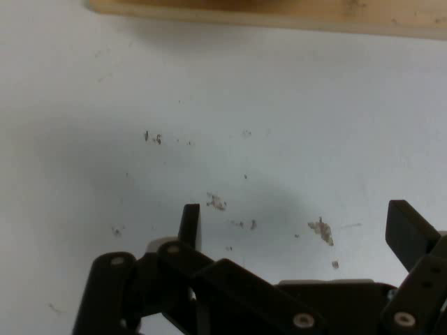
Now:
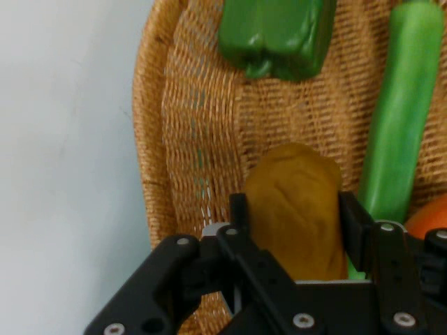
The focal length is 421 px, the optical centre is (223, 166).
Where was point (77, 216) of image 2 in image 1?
out of view
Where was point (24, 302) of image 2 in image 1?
out of view
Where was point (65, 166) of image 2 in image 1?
out of view
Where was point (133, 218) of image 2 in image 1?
out of view
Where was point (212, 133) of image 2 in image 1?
out of view
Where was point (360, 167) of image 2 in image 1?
out of view
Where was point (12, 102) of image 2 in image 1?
out of view
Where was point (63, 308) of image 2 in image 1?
out of view
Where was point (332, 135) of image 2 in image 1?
out of view
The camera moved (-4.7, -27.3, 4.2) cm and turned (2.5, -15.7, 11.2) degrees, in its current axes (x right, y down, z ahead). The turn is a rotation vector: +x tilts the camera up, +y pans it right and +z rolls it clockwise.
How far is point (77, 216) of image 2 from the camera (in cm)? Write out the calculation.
Match in image 1: out of view, so can't triangulate
Depth by eye: about 42.9 cm
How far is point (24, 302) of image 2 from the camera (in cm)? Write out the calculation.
Match in image 1: out of view, so can't triangulate
Depth by eye: about 40.3 cm
